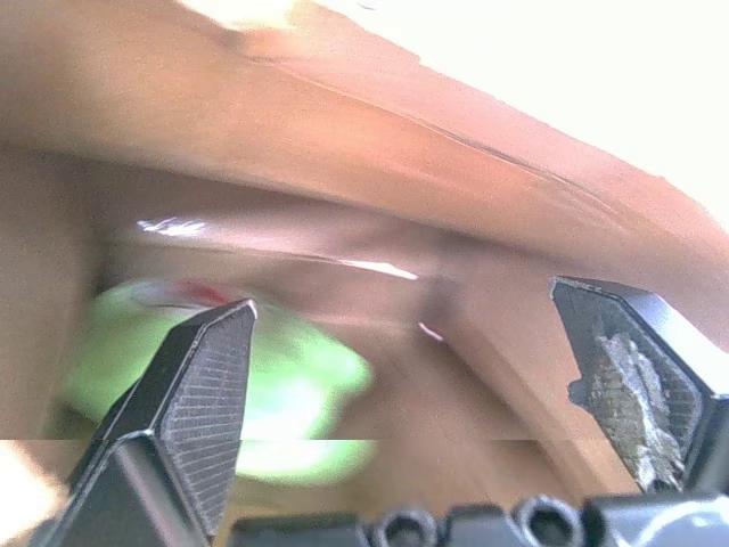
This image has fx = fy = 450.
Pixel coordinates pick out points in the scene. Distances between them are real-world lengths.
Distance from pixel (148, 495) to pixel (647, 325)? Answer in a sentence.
Taking depth into account, pixel (647, 325) and pixel (148, 495) are 3 inches apart.
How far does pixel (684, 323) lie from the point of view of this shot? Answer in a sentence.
From where the picture was taken, pixel (684, 323) is about 3 inches away.
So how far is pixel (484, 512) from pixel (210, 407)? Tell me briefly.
distance from pixel (484, 512) to pixel (210, 407) is roughly 2 inches
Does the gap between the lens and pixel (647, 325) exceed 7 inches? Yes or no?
No
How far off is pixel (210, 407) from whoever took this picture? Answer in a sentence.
Relative to the camera, pixel (210, 407) sits at a depth of 3 inches.
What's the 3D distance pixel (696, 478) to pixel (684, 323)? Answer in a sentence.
The direct distance between pixel (696, 478) and pixel (684, 323) works out to 1 inch.
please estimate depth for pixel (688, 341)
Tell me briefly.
Pixel (688, 341) lies at roughly 3 inches from the camera.
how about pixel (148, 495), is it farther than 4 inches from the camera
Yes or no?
No
